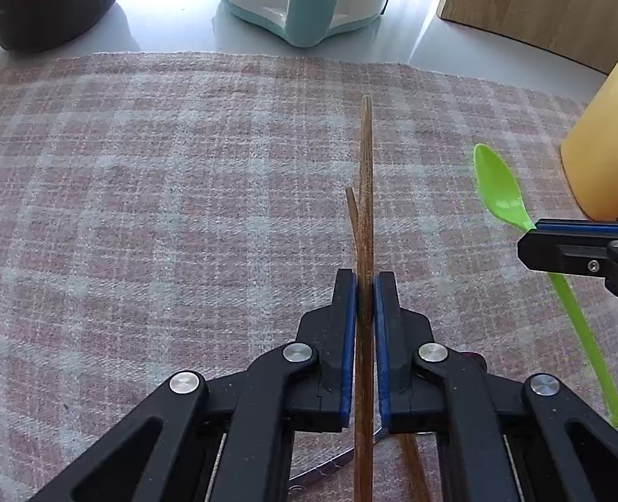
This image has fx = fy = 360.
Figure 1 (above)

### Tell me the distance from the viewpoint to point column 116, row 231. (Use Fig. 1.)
About 17.6 centimetres

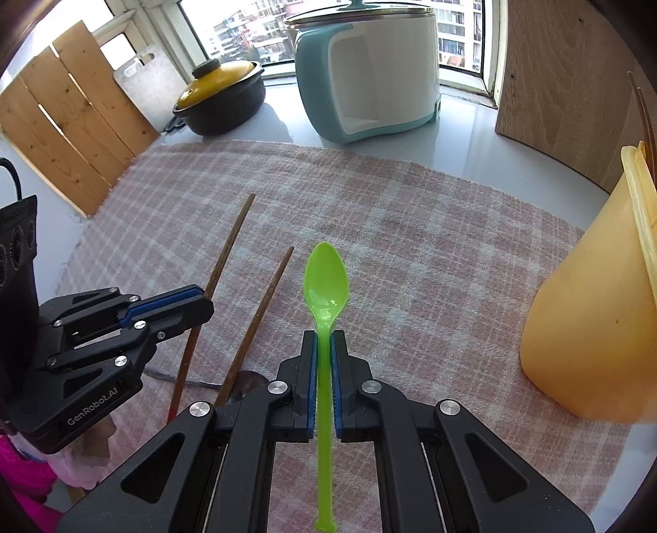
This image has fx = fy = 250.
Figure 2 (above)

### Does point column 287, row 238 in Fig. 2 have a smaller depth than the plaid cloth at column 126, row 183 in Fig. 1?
No

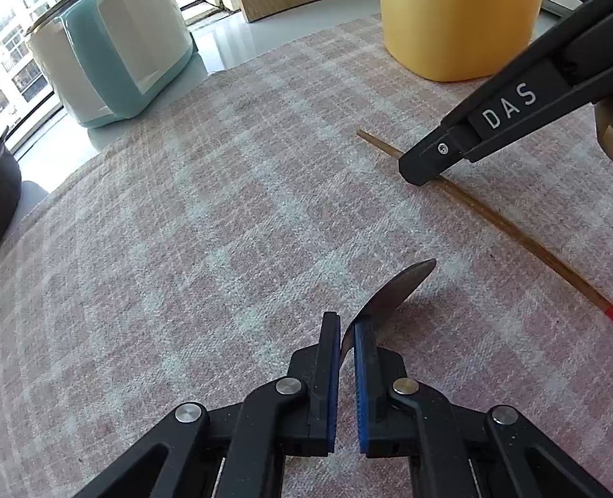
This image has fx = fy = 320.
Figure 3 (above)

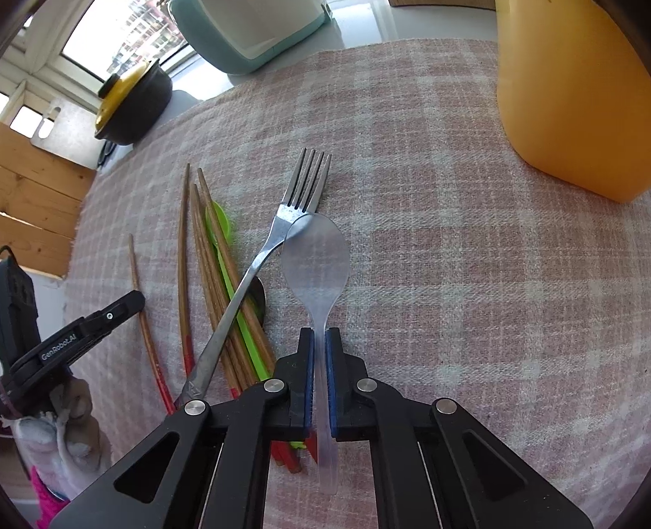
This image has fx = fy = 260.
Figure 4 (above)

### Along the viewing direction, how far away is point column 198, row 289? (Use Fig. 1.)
About 17.1 centimetres

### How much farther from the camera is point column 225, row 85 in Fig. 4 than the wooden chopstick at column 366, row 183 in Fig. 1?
9.0 centimetres

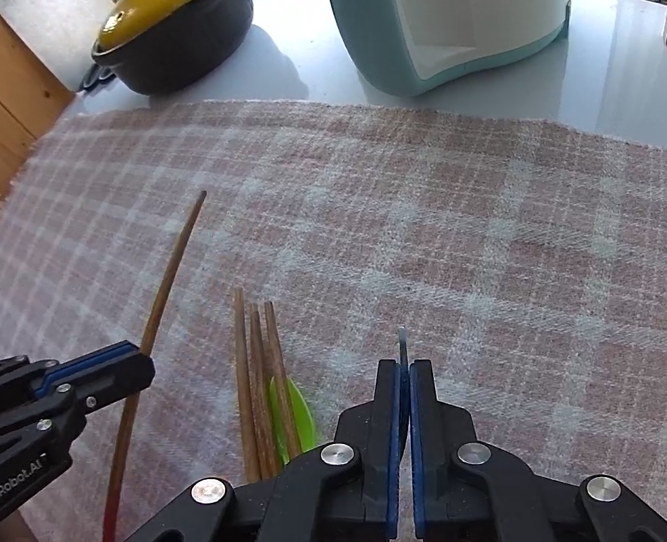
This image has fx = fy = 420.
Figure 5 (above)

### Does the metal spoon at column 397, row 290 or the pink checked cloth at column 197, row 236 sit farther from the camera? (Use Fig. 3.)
The pink checked cloth

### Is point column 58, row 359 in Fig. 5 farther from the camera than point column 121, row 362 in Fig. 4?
Yes

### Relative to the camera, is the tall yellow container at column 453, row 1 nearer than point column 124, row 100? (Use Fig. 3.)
Yes

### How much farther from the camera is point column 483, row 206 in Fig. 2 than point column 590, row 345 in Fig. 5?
4.3 centimetres

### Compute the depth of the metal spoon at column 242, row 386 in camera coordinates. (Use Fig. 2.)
About 16.9 centimetres

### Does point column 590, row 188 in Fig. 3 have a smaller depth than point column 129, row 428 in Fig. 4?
Yes

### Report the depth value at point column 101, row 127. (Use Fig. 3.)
About 28.1 centimetres

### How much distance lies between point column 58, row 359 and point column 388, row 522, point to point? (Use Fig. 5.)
About 28.1 centimetres

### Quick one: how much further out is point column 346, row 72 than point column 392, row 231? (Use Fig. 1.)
About 5.4 centimetres

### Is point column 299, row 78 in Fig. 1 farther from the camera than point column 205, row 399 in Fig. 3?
Yes

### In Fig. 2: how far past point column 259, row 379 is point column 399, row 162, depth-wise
About 5.6 centimetres

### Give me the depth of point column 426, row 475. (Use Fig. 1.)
About 14.4 centimetres

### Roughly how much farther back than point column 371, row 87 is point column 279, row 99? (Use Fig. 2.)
About 17.0 centimetres

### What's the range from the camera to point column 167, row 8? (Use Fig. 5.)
About 27.1 centimetres

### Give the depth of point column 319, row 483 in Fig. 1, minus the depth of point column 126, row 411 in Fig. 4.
-4.5 centimetres

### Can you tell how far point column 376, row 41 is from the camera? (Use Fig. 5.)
About 17.3 centimetres

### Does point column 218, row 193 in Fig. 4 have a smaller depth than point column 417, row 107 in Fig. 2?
Yes

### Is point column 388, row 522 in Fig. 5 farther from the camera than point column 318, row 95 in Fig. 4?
No

